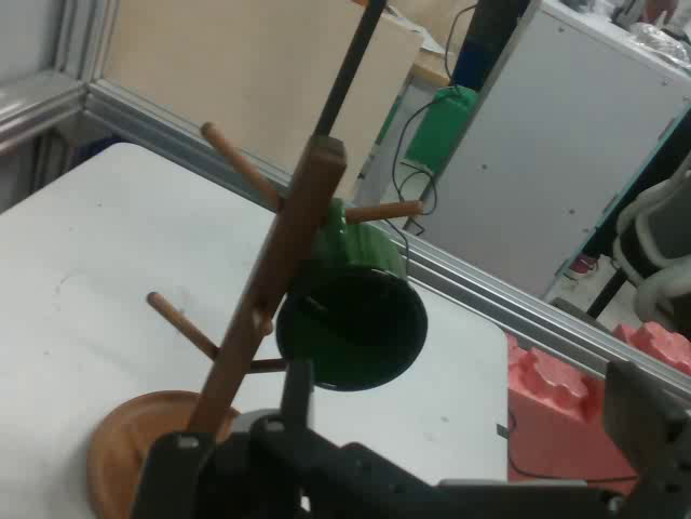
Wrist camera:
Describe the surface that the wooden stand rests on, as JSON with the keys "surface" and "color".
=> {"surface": "table", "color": "white"}
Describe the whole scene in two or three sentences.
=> A wooden mug tree with a round base stands on a white table, with a green mug with a dark interior at one of its pegs. Dark gripper parts show along the bottom edge of the view. Metal framing borders the table, and beyond it are a wooden panel, a light grey cabinet-like panel, cables and some red blocky objects.
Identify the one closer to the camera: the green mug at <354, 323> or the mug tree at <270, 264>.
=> the mug tree
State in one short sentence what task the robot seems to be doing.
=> The robot seems to be hanging a mug on a wooden rack or taking it off.
